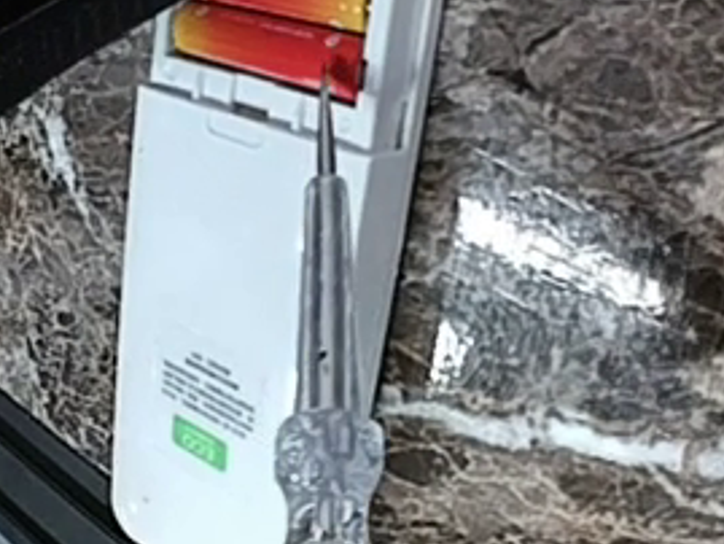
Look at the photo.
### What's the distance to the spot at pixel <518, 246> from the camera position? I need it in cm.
14.6 cm

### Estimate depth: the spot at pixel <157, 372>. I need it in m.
0.180 m

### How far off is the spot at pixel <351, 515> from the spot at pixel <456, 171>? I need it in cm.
7.0 cm

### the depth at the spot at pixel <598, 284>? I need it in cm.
13.9 cm

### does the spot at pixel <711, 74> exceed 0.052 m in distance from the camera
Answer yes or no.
yes

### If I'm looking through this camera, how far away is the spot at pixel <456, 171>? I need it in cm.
14.9 cm

